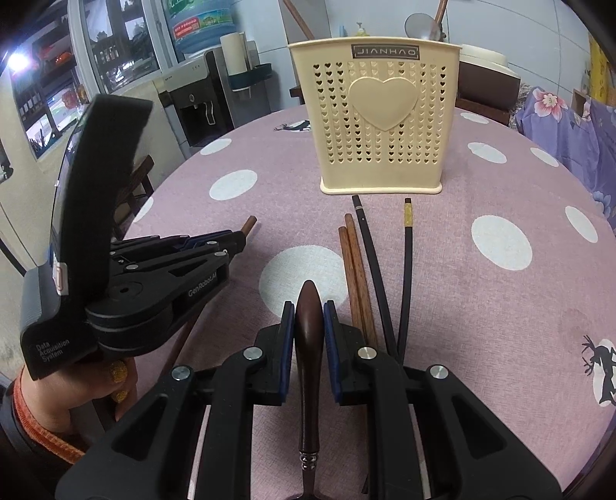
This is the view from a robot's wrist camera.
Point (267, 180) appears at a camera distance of 28.9 centimeters.
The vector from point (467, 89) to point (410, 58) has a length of 61.8 centimeters.
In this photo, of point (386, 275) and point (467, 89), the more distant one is point (467, 89).
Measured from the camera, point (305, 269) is 18.5 centimeters away.
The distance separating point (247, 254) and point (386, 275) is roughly 11.9 centimeters.
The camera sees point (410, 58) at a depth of 12.5 centimeters.
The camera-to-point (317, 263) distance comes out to 18.8 centimeters.
